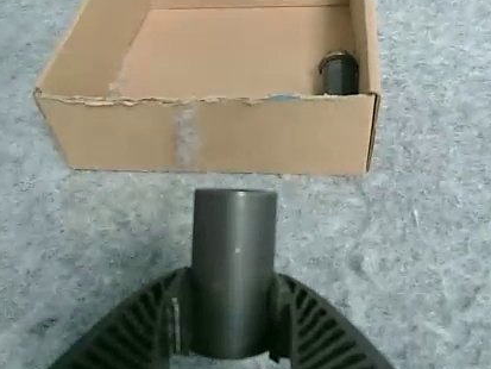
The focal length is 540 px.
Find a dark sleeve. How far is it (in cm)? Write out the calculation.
Pixel: (234, 243)
Opposite edges: (228, 359), (236, 188)
Size in pixels = √((236 - 228)² + (359 - 188)²) = 171 px
Actual size ≈ 3.4 cm
Depth = focal length · actual size / size in pixels = 540 · 3.4 / 171 = 10.7 cm
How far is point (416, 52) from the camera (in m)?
0.320
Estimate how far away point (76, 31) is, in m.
0.271
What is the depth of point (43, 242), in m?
0.246
